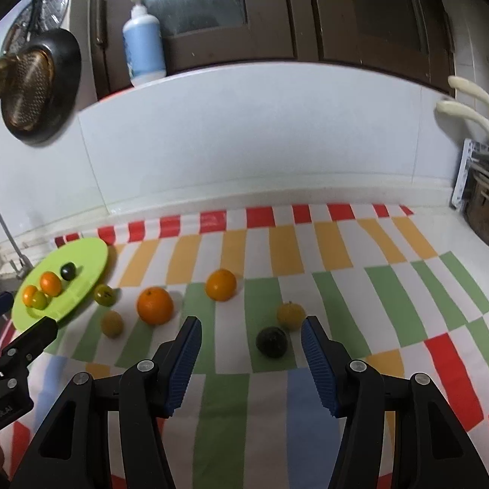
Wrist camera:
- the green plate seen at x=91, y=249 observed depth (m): 0.330
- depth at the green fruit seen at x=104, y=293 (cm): 23.7
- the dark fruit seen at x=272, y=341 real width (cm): 2.7
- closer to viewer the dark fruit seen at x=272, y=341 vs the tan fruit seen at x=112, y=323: dark fruit
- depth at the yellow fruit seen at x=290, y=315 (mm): 199
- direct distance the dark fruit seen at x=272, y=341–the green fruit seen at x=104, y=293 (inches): 8.0
